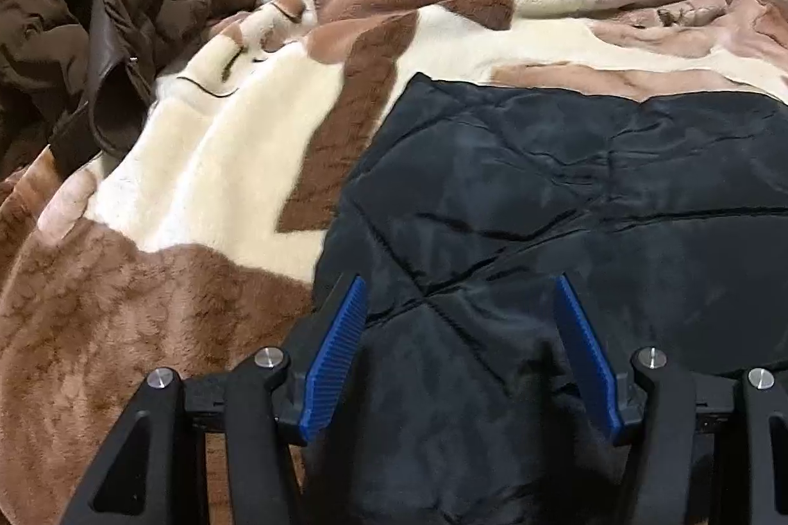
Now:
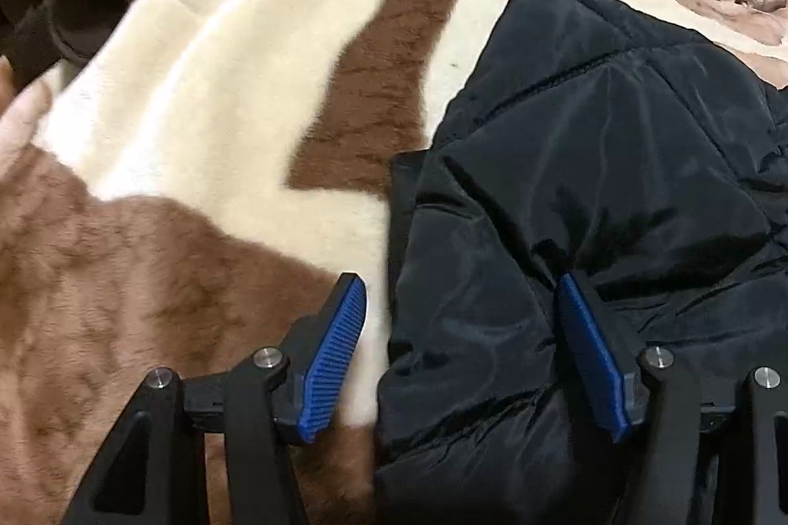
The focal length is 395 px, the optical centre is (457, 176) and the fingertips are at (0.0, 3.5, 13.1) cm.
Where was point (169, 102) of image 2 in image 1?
[193, 182]
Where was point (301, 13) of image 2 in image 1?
[280, 109]
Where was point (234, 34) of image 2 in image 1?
[234, 130]
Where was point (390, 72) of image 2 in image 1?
[346, 147]
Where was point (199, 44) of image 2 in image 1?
[209, 139]
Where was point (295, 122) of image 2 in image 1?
[281, 189]
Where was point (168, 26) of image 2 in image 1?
[183, 126]
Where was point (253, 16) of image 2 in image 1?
[246, 115]
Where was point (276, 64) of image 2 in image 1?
[265, 149]
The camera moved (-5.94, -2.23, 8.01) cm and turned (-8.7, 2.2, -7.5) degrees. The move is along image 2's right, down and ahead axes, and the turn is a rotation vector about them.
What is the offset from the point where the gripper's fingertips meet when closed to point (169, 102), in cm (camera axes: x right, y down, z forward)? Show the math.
Match in image 1: (193, 182)
Lens distortion: too large to triangulate
Depth ≈ 18.1 cm
Right of the camera ≈ -16.7 cm
Down from the camera ≈ -4.3 cm
From the fingertips = (right, down, depth) - fingertips = (-16.7, -4.3, 18.1) - (0.0, 3.5, 13.1) = (-16.7, -7.8, 5.0) cm
Between the fingers? no
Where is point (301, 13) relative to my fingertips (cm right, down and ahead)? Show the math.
Match in image 1: (280, 109)
Lens distortion: significant, but it mostly cancels in the depth
With the camera's turn undone = (280, 109) rotated by (8.7, -2.2, 7.5) degrees = (268, 18)
Parallax in x = 268 - 301 = -33 px
Pixels from centre = 268 - 457 = -189 px
Depth = (focal length * move right - pixels from centre * move ahead) / parallax = (395 * (-5.94) - (-189) * 8.01) / (-33) = (-2346.3 - (-1513.89)) / (-33) = -832.41 / (-33) = 25.2 cm
Right of the camera ≈ -11.3 cm
Down from the camera ≈ -11.8 cm
From the fingertips = (right, down, depth) - fingertips = (-11.3, -11.8, 25.2) - (0.0, 3.5, 13.1) = (-11.3, -15.3, 12.1) cm
Between the fingers? no
